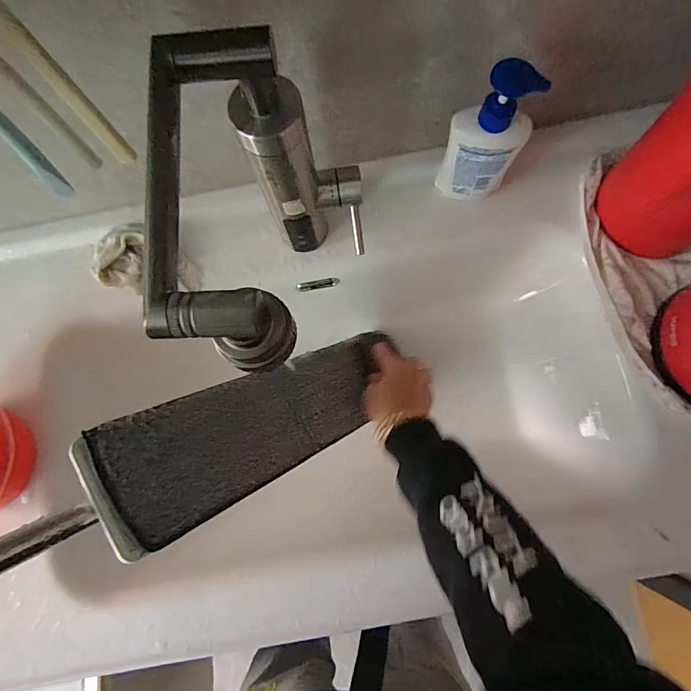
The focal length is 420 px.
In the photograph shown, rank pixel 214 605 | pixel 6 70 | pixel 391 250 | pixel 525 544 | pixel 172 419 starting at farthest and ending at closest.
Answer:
pixel 391 250, pixel 214 605, pixel 172 419, pixel 525 544, pixel 6 70

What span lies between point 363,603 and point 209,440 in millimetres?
234

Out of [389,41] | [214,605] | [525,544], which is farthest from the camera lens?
[214,605]

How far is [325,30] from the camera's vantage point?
1.197ft

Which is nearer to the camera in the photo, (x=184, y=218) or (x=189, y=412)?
(x=189, y=412)

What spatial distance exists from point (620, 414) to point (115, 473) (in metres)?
0.514

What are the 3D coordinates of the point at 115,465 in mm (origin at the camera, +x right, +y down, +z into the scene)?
(-170, 89, 309)

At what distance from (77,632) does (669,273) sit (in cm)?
75.1

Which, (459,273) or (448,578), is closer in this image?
(448,578)

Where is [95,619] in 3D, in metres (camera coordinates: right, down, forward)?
(-0.266, 0.291, 0.444)

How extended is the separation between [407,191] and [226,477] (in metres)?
0.379

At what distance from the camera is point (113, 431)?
323mm

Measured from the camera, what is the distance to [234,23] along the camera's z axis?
1.087 ft

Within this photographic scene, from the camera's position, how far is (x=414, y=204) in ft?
1.686

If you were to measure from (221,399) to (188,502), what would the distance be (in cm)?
9.3

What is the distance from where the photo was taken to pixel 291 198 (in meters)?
0.392

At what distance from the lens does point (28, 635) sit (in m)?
0.442

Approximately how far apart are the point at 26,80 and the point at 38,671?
54.4 centimetres

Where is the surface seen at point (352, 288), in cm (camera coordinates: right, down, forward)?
(0.9, -7.4, 54.4)

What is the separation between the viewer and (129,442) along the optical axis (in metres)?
0.323

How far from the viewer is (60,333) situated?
1.639ft

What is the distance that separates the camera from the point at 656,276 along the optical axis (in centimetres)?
46.6
